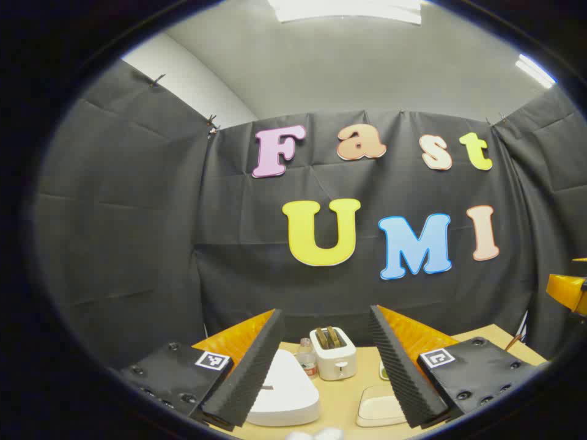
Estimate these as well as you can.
Input: What's the distance from my viewpoint to the point at (438, 92)? Roughly is fine. Answer in a sentence.
Output: The distance between the lens and the point at (438, 92) is 55 inches.
Input: Camera-wise, the point at (387, 287) or the point at (294, 96), which is closer? Answer in a sentence.
Output: Of the point at (387, 287) and the point at (294, 96), the camera is closer to the point at (387, 287).
Input: The point at (338, 227) — depth? Roughly is fine. Answer in a sentence.
Output: Looking through the camera, the point at (338, 227) is about 34 inches away.
Input: what is distance of the point at (249, 299) to the camera
Roughly is fine. Answer in a sentence.
Output: From the viewpoint of this photo, the point at (249, 299) is 35 inches away.
Input: What distance is the point at (458, 193) from the camera at? Roughly is fine. Answer in a sentence.
Output: The distance from the camera to the point at (458, 193) comes out to 28 inches.
